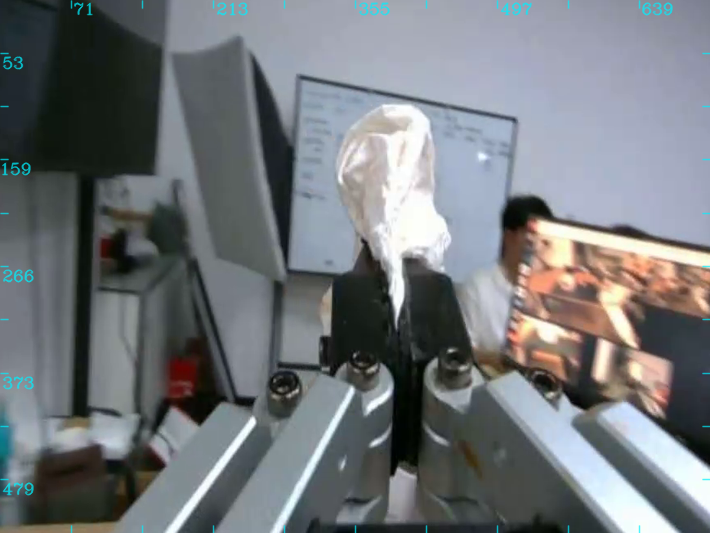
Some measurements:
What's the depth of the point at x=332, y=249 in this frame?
About 2.79m from the camera.
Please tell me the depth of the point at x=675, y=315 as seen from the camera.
The camera is 1.03m from the point at x=675, y=315.
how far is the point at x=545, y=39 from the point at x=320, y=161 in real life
I'd say 1.77m.
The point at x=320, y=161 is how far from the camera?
2.70m.
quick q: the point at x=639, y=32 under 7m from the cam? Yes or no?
Yes.
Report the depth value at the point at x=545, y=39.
Roughly 2.89m.
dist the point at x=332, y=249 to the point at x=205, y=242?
The distance is about 0.90m.
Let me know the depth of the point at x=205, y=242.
2.79m from the camera.
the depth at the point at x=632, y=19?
I'd say 2.93m.
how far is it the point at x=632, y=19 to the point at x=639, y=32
They're about 0.09m apart.
